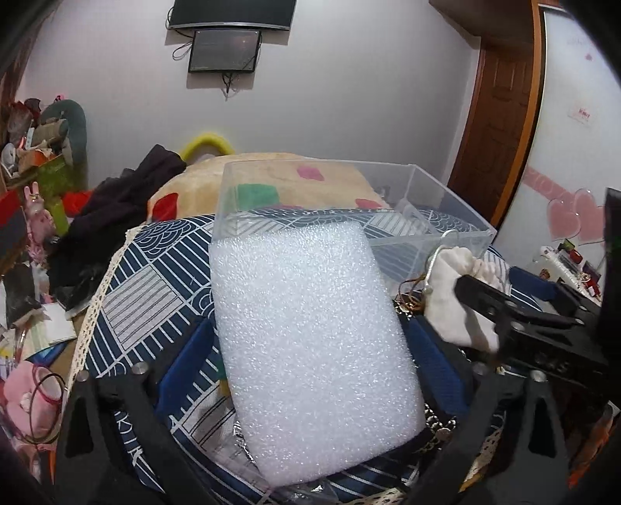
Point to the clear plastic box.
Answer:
[435, 194]

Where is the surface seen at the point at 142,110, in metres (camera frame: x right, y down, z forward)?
(-1.023, -0.855, 0.986)

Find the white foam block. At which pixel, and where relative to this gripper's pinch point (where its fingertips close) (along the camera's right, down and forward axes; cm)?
[314,342], offset (0.2, 0.0, -4.3)

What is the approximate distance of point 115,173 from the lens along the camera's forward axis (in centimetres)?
113.2

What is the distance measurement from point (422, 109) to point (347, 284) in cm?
208.4

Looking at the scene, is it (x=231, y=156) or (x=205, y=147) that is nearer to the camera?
(x=231, y=156)

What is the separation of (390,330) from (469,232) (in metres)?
0.145

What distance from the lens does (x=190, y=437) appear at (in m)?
0.101

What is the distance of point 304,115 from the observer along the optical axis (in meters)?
1.383

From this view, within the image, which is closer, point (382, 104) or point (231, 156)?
point (231, 156)

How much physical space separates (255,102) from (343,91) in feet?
1.937

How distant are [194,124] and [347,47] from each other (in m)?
1.115

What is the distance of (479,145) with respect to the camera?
61.98 inches

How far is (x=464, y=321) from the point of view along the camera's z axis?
0.127 metres

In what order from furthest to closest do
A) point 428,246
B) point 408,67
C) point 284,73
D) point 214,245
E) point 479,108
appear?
point 479,108 → point 408,67 → point 284,73 → point 428,246 → point 214,245

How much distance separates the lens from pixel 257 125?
4.367ft

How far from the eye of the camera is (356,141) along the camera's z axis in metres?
1.600

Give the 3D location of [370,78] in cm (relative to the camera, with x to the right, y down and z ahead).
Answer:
(41.7, -121.1, 131.6)

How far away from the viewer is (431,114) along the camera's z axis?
1.613 meters
